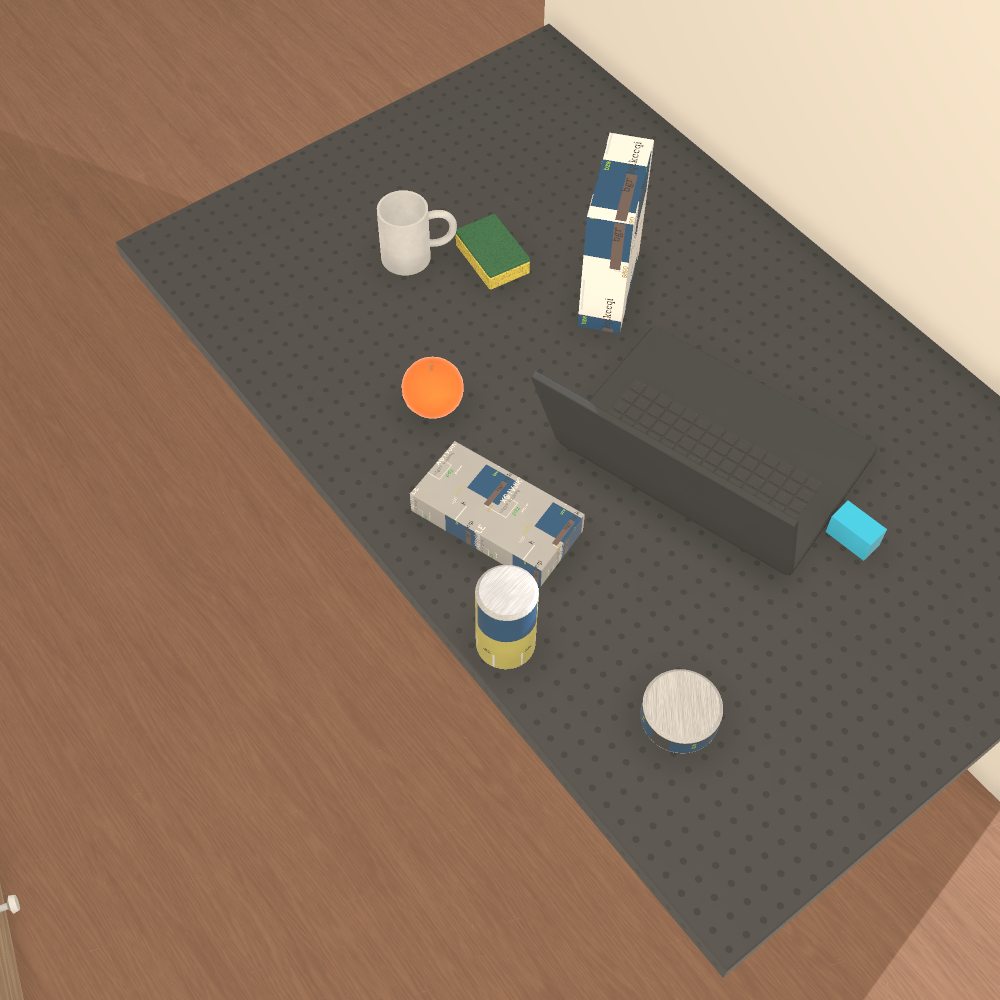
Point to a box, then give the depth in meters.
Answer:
(497, 512), 1.558 meters

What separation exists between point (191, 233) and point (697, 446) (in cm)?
74.7

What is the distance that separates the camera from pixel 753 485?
161.0 centimetres

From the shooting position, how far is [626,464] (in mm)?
1551

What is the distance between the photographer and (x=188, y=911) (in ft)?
6.89

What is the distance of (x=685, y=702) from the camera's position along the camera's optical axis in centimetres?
143.4

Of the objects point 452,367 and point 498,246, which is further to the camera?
point 498,246

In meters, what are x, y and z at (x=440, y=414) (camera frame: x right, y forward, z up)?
(-0.072, 1.644, 0.103)

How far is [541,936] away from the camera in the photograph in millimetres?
2083

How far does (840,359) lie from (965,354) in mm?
154

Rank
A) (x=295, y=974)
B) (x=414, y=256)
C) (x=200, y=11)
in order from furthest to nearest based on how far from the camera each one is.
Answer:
(x=200, y=11) → (x=295, y=974) → (x=414, y=256)

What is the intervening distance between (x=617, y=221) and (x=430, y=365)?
277mm

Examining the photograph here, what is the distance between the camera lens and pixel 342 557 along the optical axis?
2445 millimetres

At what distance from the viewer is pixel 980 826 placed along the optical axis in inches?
85.95

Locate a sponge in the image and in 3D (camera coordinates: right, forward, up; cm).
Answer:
(492, 251), at (-1.0, 178.8, 32.7)

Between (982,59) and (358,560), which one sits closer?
(982,59)

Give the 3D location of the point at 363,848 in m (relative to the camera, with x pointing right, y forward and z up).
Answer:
(-0.216, 2.156, -0.552)

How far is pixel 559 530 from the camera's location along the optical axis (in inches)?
60.84

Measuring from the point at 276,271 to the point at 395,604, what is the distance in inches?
30.42
